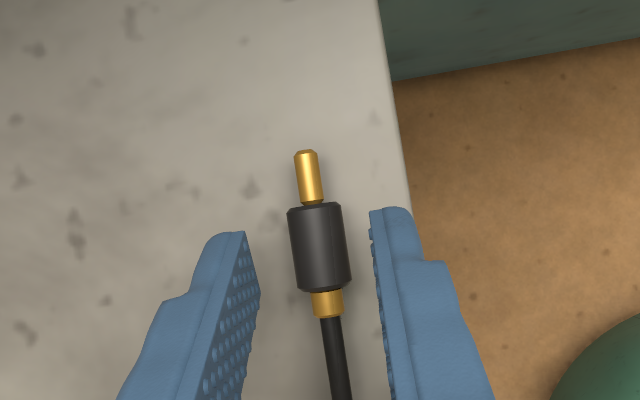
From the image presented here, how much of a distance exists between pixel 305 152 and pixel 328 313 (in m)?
0.046

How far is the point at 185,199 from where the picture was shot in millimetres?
179

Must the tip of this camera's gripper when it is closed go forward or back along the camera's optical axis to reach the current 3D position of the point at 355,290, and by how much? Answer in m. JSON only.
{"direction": "forward", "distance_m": 0.022}

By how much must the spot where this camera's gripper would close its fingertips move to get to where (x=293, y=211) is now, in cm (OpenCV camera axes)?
(-0.6, -1.1, 1.0)

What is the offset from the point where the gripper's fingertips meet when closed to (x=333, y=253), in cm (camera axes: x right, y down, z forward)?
(0.6, 0.1, 0.8)

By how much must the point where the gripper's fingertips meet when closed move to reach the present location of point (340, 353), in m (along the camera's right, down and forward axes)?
(0.008, 0.029, 0.012)

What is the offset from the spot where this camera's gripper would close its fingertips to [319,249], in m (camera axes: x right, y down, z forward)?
(0.002, 0.000, 0.007)

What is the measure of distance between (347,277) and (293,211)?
0.024 meters

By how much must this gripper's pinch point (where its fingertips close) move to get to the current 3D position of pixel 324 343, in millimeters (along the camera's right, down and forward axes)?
(3, 27, 13)

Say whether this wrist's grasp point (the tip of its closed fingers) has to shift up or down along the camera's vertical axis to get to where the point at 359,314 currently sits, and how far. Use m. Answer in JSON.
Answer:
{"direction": "down", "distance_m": 0.020}

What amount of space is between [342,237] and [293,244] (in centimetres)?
1.4

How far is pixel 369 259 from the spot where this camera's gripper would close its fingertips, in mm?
28

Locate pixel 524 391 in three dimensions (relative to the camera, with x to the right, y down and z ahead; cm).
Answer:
(31.9, 29.9, 90.5)

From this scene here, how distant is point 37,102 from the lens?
0.184m

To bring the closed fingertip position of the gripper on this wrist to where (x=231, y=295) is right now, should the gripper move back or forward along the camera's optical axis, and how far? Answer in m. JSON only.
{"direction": "back", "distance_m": 0.026}

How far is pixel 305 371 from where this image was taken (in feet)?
0.574

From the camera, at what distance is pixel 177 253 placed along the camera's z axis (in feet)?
0.588

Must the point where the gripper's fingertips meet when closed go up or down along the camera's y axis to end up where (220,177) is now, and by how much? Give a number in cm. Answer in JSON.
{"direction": "up", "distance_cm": 2.1}

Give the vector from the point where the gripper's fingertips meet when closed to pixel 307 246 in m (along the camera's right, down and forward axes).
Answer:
(-0.002, -0.001, 0.008)

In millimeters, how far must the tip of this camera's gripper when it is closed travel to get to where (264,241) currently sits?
29
